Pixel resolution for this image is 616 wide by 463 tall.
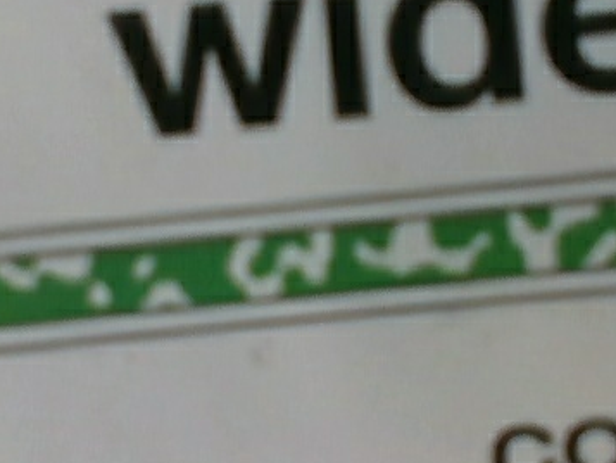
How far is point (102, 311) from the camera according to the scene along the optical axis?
0.057 metres

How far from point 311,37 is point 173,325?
17 mm

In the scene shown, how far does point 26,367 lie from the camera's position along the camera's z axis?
5.7 centimetres

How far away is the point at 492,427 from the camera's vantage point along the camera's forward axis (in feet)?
0.188

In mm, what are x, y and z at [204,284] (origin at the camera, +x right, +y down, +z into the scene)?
(-6, 3, 57)

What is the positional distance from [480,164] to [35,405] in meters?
0.027

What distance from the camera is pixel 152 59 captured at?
0.057 metres

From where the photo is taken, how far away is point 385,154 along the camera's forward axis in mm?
57

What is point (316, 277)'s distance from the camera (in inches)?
2.25

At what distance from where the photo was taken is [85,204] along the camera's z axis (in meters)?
0.057

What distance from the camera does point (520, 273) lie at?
5.7 centimetres

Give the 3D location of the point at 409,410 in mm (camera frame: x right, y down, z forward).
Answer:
(6, 10, 57)

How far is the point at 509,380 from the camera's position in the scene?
0.188 ft

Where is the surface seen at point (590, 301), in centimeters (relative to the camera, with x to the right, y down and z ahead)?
(1.5, 0.4, 5.7)
